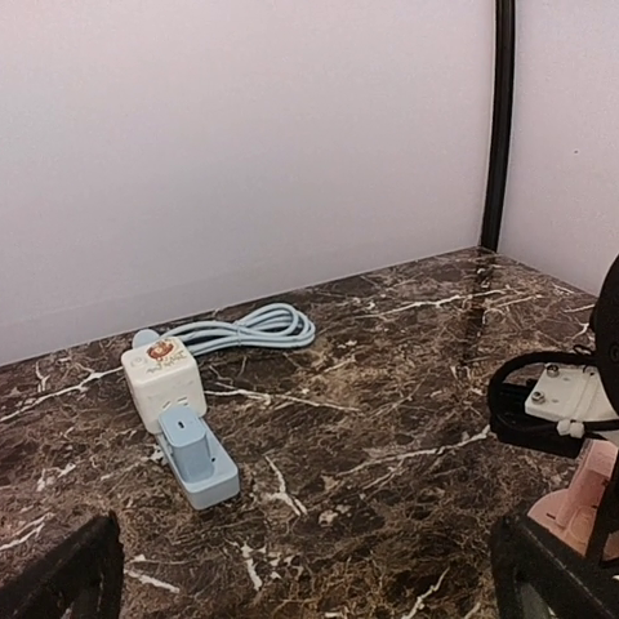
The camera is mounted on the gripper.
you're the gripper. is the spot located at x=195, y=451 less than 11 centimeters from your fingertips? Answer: nope
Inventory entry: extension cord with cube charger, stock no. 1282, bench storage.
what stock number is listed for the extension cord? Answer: The listed stock number is 1282.
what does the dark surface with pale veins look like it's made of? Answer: It looks like polished marble or a marble-effect material.
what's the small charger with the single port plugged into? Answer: It's plugged into the light blue end of the power strip, next to the white cube.
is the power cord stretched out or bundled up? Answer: The cord is bundled up in loops.
